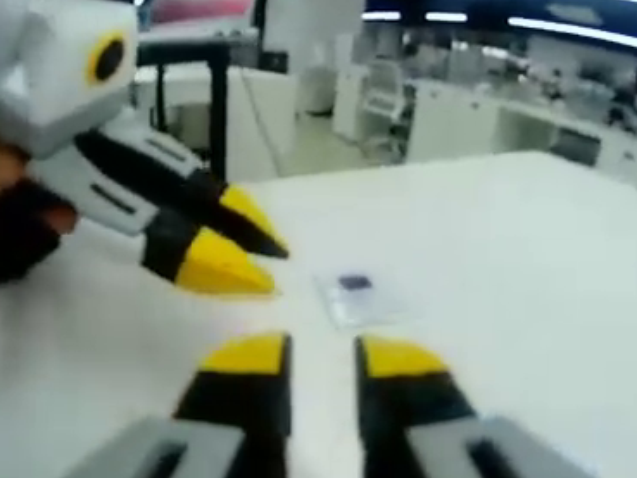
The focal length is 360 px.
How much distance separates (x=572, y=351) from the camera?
0.202m

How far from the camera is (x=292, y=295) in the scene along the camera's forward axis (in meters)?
0.254

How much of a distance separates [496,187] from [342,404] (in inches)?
17.68

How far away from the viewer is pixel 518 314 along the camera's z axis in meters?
0.241

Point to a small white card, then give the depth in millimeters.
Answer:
(356,290), 266 millimeters

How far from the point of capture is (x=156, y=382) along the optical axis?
0.562ft

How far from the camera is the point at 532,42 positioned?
369.5 centimetres

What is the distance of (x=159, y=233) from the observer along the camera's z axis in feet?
0.483

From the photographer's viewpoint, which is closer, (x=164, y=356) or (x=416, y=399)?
(x=416, y=399)

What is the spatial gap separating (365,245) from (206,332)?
0.167 m

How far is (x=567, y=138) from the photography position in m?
2.285

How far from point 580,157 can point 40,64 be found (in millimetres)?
2961

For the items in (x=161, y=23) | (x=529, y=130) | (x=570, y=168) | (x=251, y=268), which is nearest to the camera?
(x=251, y=268)

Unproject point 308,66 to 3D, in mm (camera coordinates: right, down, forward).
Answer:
(-135, -2101, 4062)

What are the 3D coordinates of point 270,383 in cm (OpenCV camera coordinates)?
(-1.3, 3.9, 8.9)

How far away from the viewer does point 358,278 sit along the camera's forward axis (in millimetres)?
278

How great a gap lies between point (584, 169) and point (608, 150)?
4.468ft

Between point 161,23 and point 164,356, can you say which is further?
point 161,23
